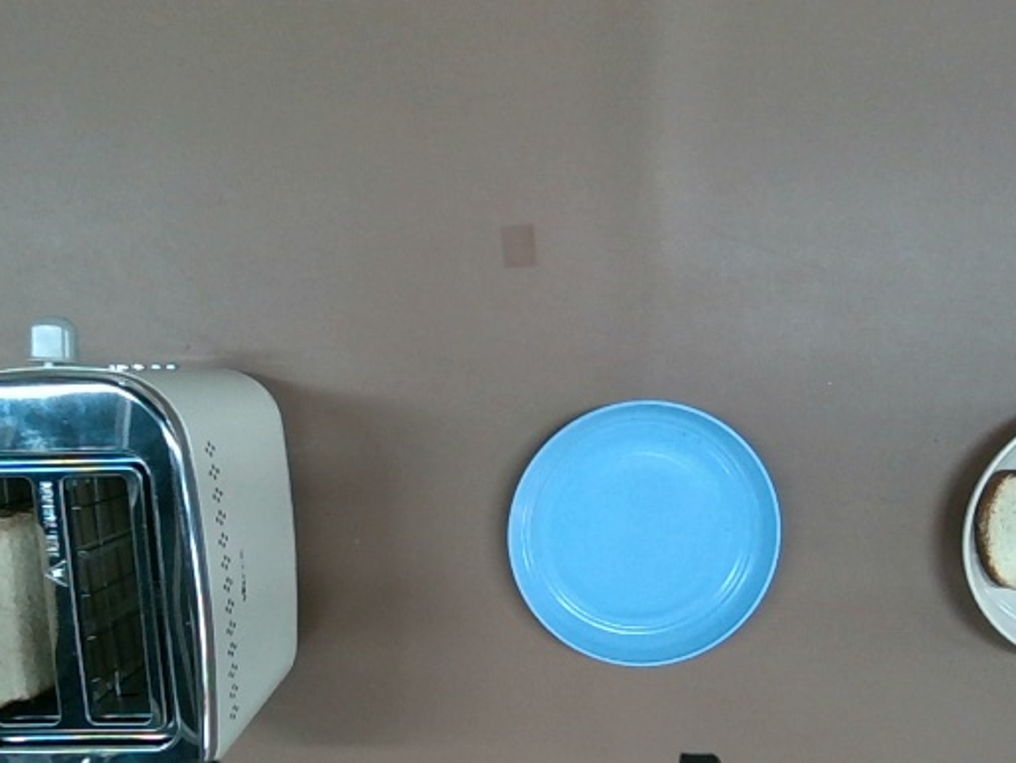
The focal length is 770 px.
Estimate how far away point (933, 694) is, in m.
0.60
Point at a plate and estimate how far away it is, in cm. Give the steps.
Position in the image: (646, 514)
Opposite edges: (508, 533), (779, 533)
Apparent size = 779 − 508 = 271 px
Actual size ≈ 19.9 cm
Depth = focal length × actual size / apparent size = 770 × 19.9 / 271 = 56.5 cm
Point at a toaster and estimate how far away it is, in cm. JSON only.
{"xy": [149, 466], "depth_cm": 39.9}
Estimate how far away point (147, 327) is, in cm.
56.7
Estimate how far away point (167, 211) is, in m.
0.55
